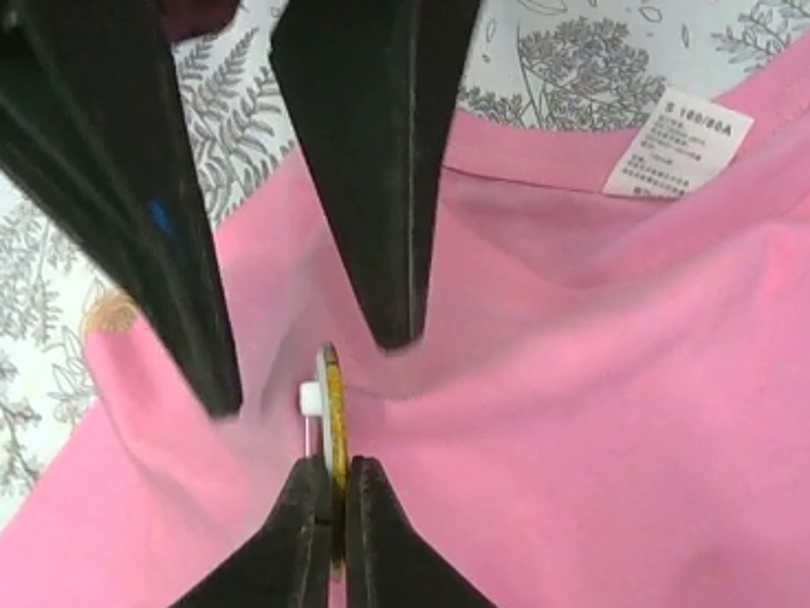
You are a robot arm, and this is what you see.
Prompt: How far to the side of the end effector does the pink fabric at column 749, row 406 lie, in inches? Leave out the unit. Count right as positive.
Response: +4.7

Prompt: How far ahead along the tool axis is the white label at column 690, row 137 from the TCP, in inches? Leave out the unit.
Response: 6.1

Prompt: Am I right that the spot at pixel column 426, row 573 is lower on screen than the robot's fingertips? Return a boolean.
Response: True

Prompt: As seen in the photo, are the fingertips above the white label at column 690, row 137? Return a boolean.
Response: False

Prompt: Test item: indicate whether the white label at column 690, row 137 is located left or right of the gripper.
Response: right

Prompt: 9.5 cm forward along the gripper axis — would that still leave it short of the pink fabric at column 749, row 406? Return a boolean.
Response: False

